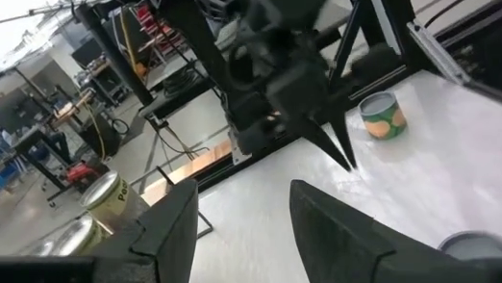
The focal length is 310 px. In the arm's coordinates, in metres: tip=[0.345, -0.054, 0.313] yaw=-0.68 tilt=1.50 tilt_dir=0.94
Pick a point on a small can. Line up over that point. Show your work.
Small can: pixel (112, 201)
Where the gripper would land: below the picture
Offset right in the picture ≈ -0.224 m
Offset up in the picture ≈ 0.243 m
Picture right, in the arm's axes = (cos(yaw), sin(yaw)) = (cos(-0.68), sin(-0.68)) = (0.778, -0.629)
Picture up, in the arm's axes = (-sin(yaw), cos(yaw)) = (0.629, 0.778)
Move = offset right * picture right + offset up * picture up = -0.224 * (0.778, -0.629) + 0.243 * (0.629, 0.778) = (-0.021, 0.330) m
Target = tip + move = (0.345, -0.054) + (-0.021, 0.330) = (0.324, 0.276) m
Length of the move = sqrt((-0.021)^2 + 0.330^2) = 0.331 m
Lined up to begin with (within 0.02 m)? 0.331 >= 0.02, so no
